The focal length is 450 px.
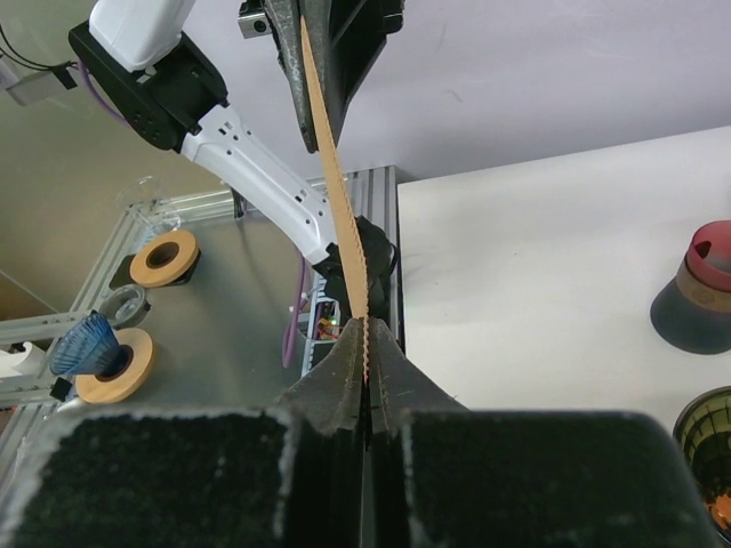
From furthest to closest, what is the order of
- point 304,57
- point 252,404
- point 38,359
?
point 38,359
point 252,404
point 304,57

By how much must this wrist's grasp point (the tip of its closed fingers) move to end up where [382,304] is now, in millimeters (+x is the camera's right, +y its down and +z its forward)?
(16, 19, 442)

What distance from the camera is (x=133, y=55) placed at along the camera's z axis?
15.21 inches

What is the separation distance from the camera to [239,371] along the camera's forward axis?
61.4 centimetres

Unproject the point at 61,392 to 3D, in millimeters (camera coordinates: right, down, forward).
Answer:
(-457, 171, 653)

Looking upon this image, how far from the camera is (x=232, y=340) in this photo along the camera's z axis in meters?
0.65

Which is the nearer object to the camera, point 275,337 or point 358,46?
point 358,46

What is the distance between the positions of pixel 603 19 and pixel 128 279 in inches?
33.62

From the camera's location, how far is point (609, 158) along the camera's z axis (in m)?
0.70

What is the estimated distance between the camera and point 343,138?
78.8 cm

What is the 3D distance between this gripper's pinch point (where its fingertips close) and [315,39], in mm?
103

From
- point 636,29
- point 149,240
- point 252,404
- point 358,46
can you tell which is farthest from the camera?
point 149,240

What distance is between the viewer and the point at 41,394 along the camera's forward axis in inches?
26.13

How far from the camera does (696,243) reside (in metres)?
0.44

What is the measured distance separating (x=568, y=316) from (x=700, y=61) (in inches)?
17.84

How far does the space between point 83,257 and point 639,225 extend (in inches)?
58.84

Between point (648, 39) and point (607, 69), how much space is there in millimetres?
60

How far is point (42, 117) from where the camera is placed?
103.8 cm

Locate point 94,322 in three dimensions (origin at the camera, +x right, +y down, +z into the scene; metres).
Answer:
(-0.393, 0.065, 0.629)

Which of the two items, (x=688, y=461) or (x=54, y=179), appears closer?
(x=688, y=461)

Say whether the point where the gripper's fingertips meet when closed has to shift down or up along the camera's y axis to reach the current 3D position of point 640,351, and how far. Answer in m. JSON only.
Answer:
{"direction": "down", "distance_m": 0.067}

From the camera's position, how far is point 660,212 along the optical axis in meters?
0.61

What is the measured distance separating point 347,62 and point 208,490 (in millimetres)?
194

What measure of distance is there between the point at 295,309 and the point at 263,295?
7.3 cm

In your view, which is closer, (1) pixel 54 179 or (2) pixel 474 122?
(2) pixel 474 122

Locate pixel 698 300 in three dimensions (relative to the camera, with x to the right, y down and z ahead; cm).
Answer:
(32.8, 2.4, 44.2)

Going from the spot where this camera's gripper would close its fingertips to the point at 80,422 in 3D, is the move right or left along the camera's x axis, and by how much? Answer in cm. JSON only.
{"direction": "left", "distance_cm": 2.1}
